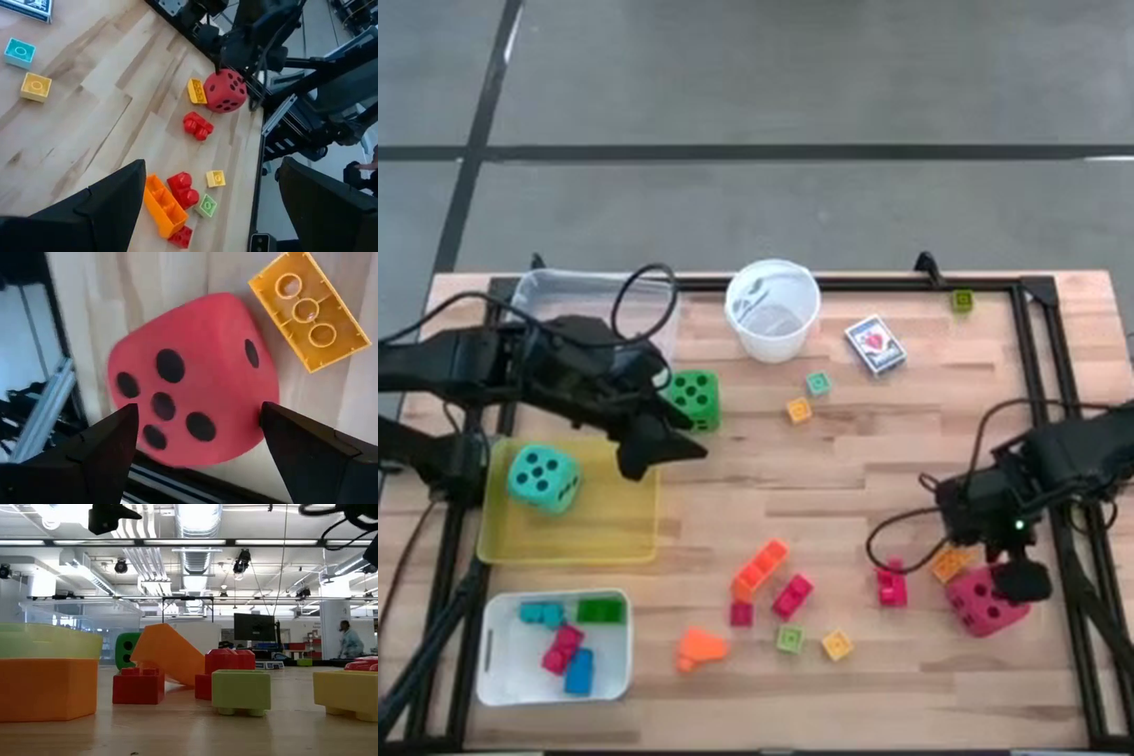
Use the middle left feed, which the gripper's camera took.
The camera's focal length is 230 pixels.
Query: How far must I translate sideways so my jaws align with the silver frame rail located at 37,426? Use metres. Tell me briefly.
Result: Probably 0.175 metres left.
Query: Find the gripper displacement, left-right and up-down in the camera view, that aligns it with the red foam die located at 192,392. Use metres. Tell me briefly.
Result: Move the gripper 0.007 metres left and 0.012 metres up.
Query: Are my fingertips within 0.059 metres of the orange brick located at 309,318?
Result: nope
